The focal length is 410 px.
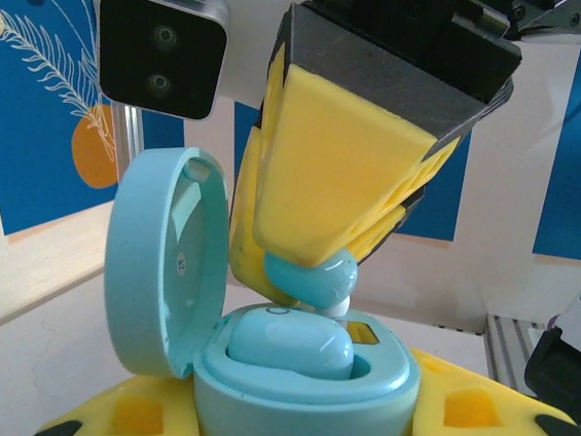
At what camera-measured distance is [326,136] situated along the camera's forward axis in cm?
7.8

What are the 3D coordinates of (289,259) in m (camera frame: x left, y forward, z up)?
(0.000, 0.080, -0.008)

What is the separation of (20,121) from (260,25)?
2.102ft

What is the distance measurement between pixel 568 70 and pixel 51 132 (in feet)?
2.666

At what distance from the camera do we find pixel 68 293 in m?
0.721

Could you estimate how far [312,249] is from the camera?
0.258ft

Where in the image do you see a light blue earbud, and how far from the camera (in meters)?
[320,283], 0.082 meters

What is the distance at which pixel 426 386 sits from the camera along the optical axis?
0.228 feet

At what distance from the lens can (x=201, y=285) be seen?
0.093m

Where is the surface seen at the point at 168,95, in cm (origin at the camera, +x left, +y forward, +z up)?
(4.5, 15.2, 4.6)

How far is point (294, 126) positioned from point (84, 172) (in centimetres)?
79.0

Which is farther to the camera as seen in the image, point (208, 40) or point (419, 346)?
point (419, 346)

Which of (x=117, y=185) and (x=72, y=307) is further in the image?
(x=117, y=185)

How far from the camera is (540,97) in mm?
586

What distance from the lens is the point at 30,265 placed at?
68.3 centimetres

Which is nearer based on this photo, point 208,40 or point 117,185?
point 208,40

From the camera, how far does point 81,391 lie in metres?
0.495

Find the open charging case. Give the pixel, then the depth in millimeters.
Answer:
[311,391], 56 millimeters

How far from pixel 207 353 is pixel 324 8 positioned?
0.100 m
